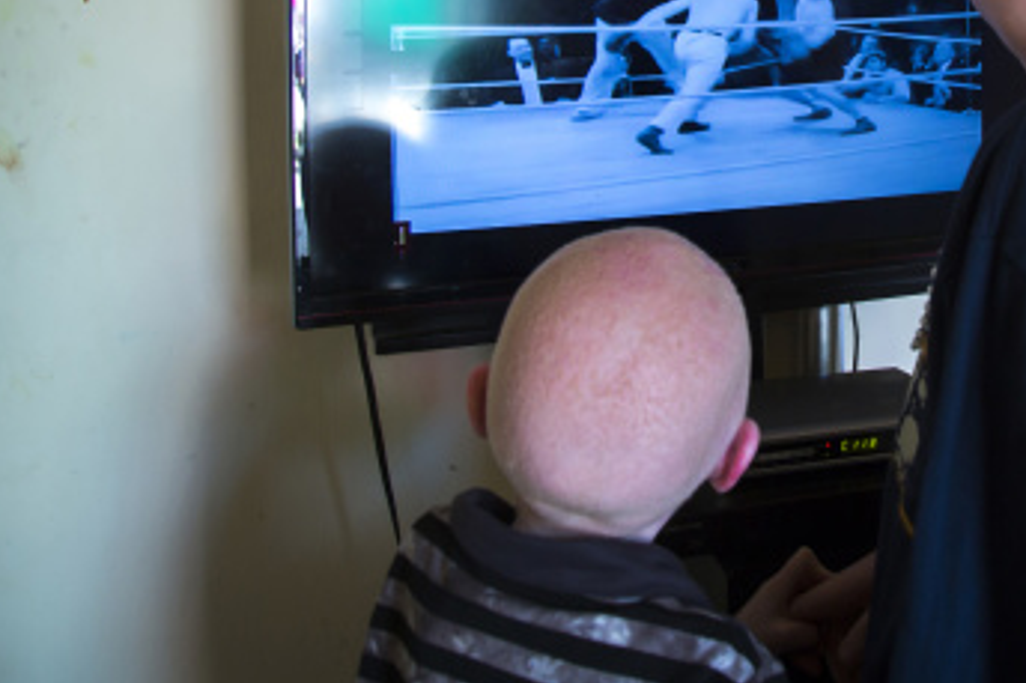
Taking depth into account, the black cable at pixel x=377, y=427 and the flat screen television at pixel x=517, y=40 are 13.4 in apart.
